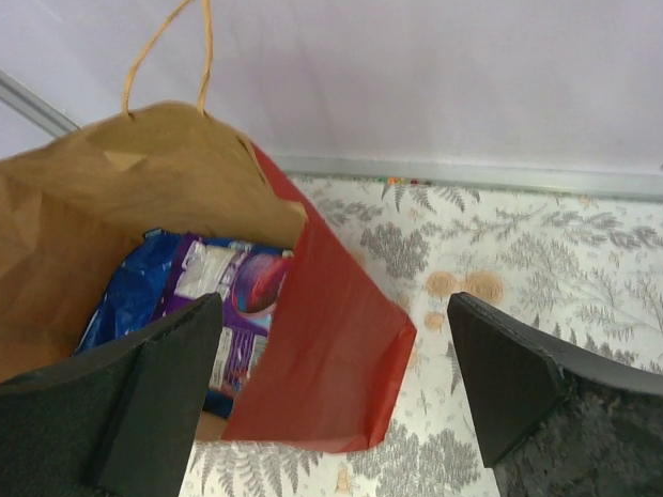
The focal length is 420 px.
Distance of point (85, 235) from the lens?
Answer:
40.0 cm
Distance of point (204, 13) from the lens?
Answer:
37.2 cm
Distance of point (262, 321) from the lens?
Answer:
34.2 cm
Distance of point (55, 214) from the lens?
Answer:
36.9 cm
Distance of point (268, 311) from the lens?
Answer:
34.4 cm
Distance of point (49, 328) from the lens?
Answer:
37.3 cm
